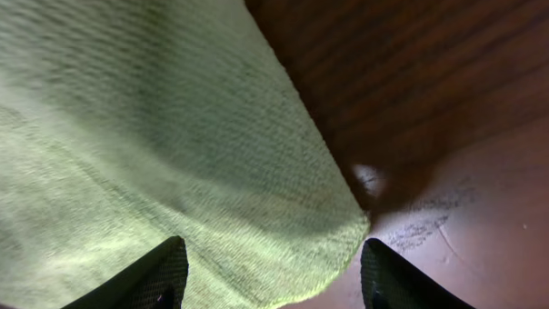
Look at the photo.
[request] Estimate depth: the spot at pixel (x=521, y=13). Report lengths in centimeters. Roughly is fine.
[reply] around 7 cm
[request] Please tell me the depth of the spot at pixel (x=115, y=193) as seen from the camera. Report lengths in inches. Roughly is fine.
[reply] around 5 in
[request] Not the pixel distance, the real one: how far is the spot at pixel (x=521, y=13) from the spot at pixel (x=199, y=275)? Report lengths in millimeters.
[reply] around 138 mm
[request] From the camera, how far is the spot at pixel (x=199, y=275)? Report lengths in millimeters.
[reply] around 130 mm
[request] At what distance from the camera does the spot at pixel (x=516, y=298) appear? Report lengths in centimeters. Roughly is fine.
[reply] around 10 cm
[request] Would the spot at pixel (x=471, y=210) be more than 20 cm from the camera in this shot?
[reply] no
